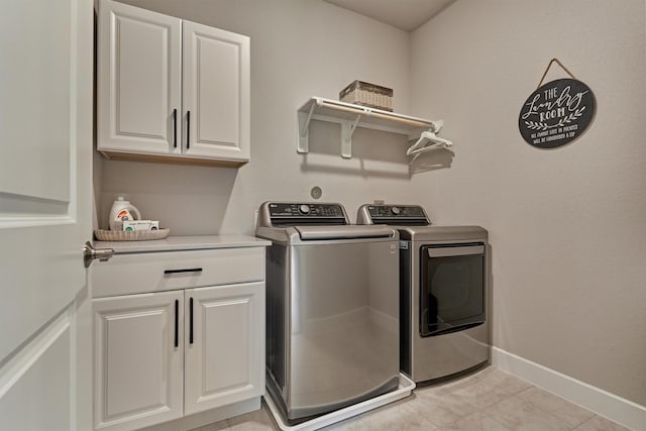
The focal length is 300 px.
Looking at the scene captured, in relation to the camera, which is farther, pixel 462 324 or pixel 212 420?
pixel 462 324

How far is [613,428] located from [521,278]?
806mm

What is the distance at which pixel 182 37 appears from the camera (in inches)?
64.3

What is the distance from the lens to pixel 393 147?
2760 mm

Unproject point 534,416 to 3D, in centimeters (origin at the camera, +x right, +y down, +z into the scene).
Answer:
(110, 104, 156)

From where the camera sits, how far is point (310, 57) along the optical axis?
7.82 feet

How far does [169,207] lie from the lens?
1896mm

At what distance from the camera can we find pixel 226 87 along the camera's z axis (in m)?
1.75

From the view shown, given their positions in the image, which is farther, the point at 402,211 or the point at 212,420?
the point at 402,211

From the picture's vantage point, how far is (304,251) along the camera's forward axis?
1.51m

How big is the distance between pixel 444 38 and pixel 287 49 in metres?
1.32

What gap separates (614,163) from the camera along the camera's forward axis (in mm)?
1546

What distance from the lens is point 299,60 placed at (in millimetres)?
2340

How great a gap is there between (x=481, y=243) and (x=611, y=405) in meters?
1.02

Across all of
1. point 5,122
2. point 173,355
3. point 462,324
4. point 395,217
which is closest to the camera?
point 5,122

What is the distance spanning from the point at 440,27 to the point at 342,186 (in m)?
1.57

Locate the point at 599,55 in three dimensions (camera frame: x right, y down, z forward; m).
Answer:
(1.47, -0.85, 1.60)

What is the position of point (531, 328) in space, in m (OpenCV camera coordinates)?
(1.31, 0.71, 1.88)

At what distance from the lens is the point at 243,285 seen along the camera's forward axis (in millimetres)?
1529

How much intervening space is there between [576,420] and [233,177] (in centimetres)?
238

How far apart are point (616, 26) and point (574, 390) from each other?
6.38ft

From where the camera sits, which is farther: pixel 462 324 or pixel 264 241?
pixel 462 324

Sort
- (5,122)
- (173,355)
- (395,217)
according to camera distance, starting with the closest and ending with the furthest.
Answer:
1. (5,122)
2. (173,355)
3. (395,217)
